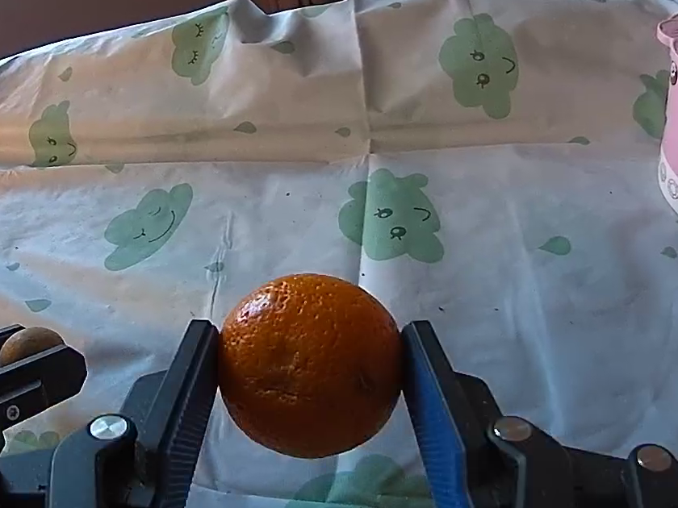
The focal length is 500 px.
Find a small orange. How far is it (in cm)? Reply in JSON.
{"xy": [311, 356], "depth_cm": 10.2}
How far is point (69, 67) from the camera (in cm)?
32.8
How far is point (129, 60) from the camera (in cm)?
31.5
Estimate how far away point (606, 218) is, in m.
0.197
